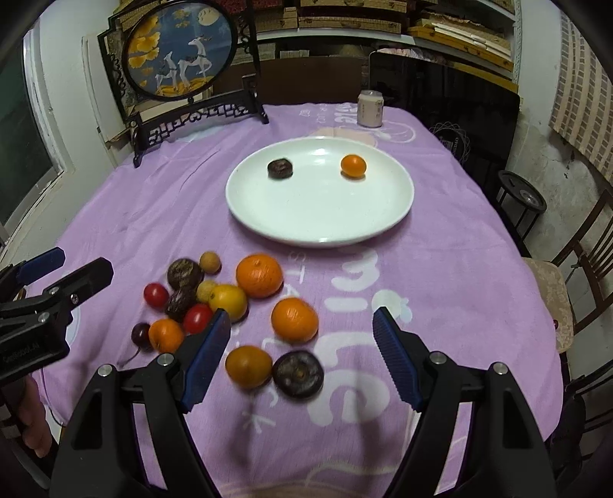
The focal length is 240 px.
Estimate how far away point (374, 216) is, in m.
0.286
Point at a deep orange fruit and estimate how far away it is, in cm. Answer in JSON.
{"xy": [294, 320], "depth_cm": 17.8}
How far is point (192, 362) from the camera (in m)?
0.071
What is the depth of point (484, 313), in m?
0.187
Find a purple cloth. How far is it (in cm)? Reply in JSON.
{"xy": [454, 280], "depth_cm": 22.0}
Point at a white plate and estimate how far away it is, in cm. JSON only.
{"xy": [316, 208], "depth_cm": 30.4}
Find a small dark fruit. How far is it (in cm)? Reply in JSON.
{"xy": [184, 272], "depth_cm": 22.6}
